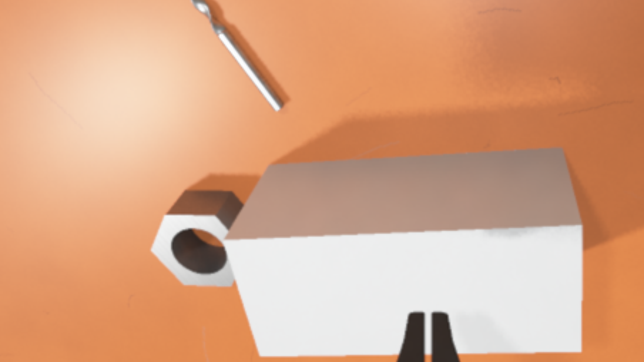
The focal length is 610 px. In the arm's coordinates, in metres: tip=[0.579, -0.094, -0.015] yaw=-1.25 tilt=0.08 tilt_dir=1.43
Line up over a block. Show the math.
Block: pixel (412, 252)
Where the gripper would land: (434, 256)
Gap right in the image ≈ -0.005 m
Gap up in the image ≈ 0.001 m
Image right, in the arm's axes = (cos(yaw), sin(yaw)) = (cos(-1.25), sin(-1.25)) = (0.315, -0.949)
Image up, in the arm's axes = (-sin(yaw), cos(yaw)) = (0.949, 0.315)
Move = gap right * image right + gap up * image up = -0.005 * (0.315, -0.949) + 0.001 * (0.949, 0.315) = (-0.001, 0.005) m
Goal = tip + move = (0.579, -0.094) + (-0.001, 0.005) = (0.578, -0.089) m
Length of the move = sqrt((-0.001)^2 + 0.005^2) = 0.005 m
Lined up before the move (within 0.02 m)? 0.005 < 0.02, so yes
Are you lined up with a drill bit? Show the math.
Drill bit: pixel (214, 23)
Where the gripper would land: (434, 256)
Gap right in the image ≈ -0.059 m
Gap up in the image ≈ 0.045 m
Image right, in the arm's axes = (cos(yaw), sin(yaw)) = (cos(-1.25), sin(-1.25)) = (0.315, -0.949)
Image up, in the arm's axes = (-sin(yaw), cos(yaw)) = (0.949, 0.315)
Move = gap right * image right + gap up * image up = -0.059 * (0.315, -0.949) + 0.045 * (0.949, 0.315) = (0.024, 0.070) m
Goal = tip + move = (0.579, -0.094) + (0.024, 0.070) = (0.603, -0.024) m
Length of the move = sqrt(0.024^2 + 0.070^2) = 0.074 m
Lined up (within 0.02 m)? 0.074 >= 0.02, so no
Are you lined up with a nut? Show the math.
Nut: pixel (188, 245)
Where the gripper would land: (434, 256)
Gap right in the image ≈ -0.078 m
Gap up in the image ≈ -0.025 m
Image right, in the arm's axes = (cos(yaw), sin(yaw)) = (cos(-1.25), sin(-1.25)) = (0.315, -0.949)
Image up, in the arm's axes = (-sin(yaw), cos(yaw)) = (0.949, 0.315)
Move = gap right * image right + gap up * image up = -0.078 * (0.315, -0.949) + (-0.025) * (0.949, 0.315) = (-0.048, 0.066) m
Goal = tip + move = (0.579, -0.094) + (-0.048, 0.066) = (0.531, -0.028) m
Length of the move = sqrt((-0.048)^2 + 0.066^2) = 0.082 m
Lined up (within 0.02 m)? 0.082 >= 0.02, so no
